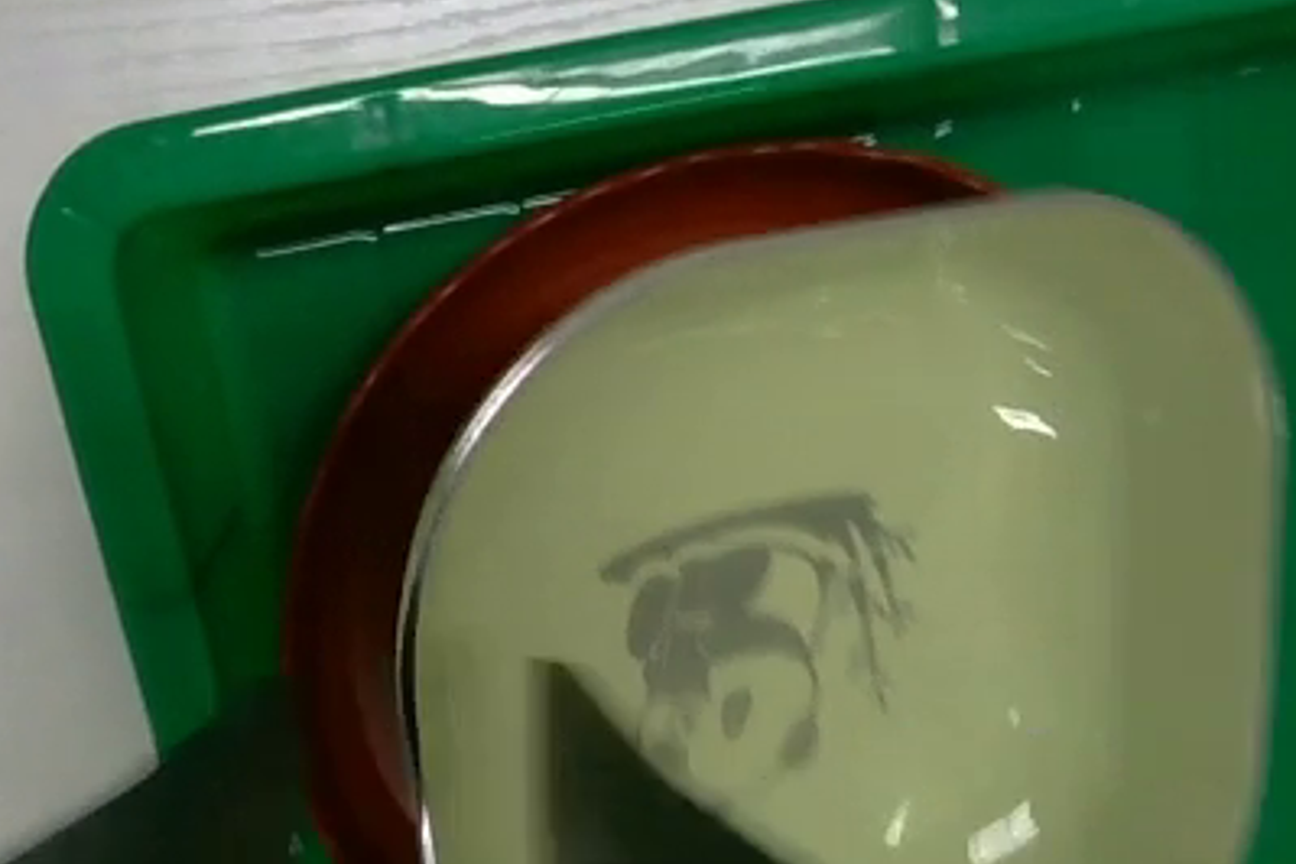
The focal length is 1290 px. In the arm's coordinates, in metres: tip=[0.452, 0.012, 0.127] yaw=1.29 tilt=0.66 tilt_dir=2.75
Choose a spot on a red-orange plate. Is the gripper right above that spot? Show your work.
Red-orange plate: at (352, 618)
Spot straight below the gripper: (404, 615)
Error right in the image ~ -0.008 m
Error up in the image ~ -0.008 m
Image right, in the arm's axes = (cos(yaw), sin(yaw)) = (cos(1.29), sin(1.29)) = (0.277, 0.961)
Image up, in the arm's axes = (-sin(yaw), cos(yaw)) = (-0.961, 0.277)
Move = error right * image right + error up * image up = -0.008 * (0.277, 0.961) + (-0.008) * (-0.961, 0.277) = (0.005, -0.010) m
Goal = tip + move = (0.452, 0.012) + (0.005, -0.010) = (0.457, 0.002) m
Distance to move = sqrt(0.005**2 + (-0.010)**2) = 0.011 m
Lined up (within 0.02 m)? 0.011 < 0.02, so yes
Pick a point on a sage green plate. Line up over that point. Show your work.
Sage green plate: at (846, 686)
Spot straight below the gripper: (404, 615)
Error right in the image ~ 0.075 m
Error up in the image ~ -0.022 m
Image right, in the arm's axes = (cos(yaw), sin(yaw)) = (cos(1.29), sin(1.29)) = (0.277, 0.961)
Image up, in the arm's axes = (-sin(yaw), cos(yaw)) = (-0.961, 0.277)
Move = error right * image right + error up * image up = 0.075 * (0.277, 0.961) + (-0.022) * (-0.961, 0.277) = (0.042, 0.066) m
Goal = tip + move = (0.452, 0.012) + (0.042, 0.066) = (0.494, 0.078) m
Distance to move = sqrt(0.042**2 + 0.066**2) = 0.078 m
Lined up before the move (within 0.02 m)? 0.078 >= 0.02, so no
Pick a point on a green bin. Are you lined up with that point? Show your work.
Green bin: at (147, 293)
Spot straight below the gripper: (404, 615)
Error right in the image ~ -0.036 m
Error up in the image ~ 0.045 m
Image right, in the arm's axes = (cos(yaw), sin(yaw)) = (cos(1.29), sin(1.29)) = (0.277, 0.961)
Image up, in the arm's axes = (-sin(yaw), cos(yaw)) = (-0.961, 0.277)
Move = error right * image right + error up * image up = -0.036 * (0.277, 0.961) + 0.045 * (-0.961, 0.277) = (-0.053, -0.022) m
Goal = tip + move = (0.452, 0.012) + (-0.053, -0.022) = (0.399, -0.010) m
Distance to move = sqrt((-0.053)**2 + (-0.022)**2) = 0.057 m
Lined up (within 0.02 m)? 0.057 >= 0.02, so no
